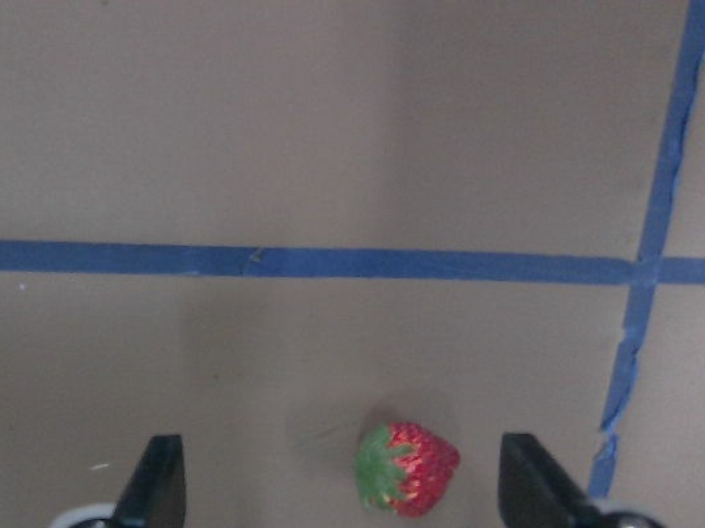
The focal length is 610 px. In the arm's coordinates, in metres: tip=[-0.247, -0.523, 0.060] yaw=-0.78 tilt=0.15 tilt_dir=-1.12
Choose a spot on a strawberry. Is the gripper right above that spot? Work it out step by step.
Strawberry: pixel (407, 464)
Going straight down, the gripper lands at: (311, 383)
Gap right in the image ~ 0.027 m
Gap up in the image ~ -0.021 m
Image right, in the arm's axes = (cos(yaw), sin(yaw)) = (cos(-0.78), sin(-0.78)) = (0.711, -0.703)
Image up, in the arm's axes = (-sin(yaw), cos(yaw)) = (0.703, 0.711)
Move = gap right * image right + gap up * image up = 0.027 * (0.711, -0.703) + (-0.021) * (0.703, 0.711) = (0.004, -0.034) m
Target = tip + move = (-0.247, -0.523) + (0.004, -0.034) = (-0.243, -0.557) m
Length of the move = sqrt(0.004**2 + (-0.034)**2) = 0.034 m
Lined up (within 0.02 m)? 0.034 >= 0.02, so no
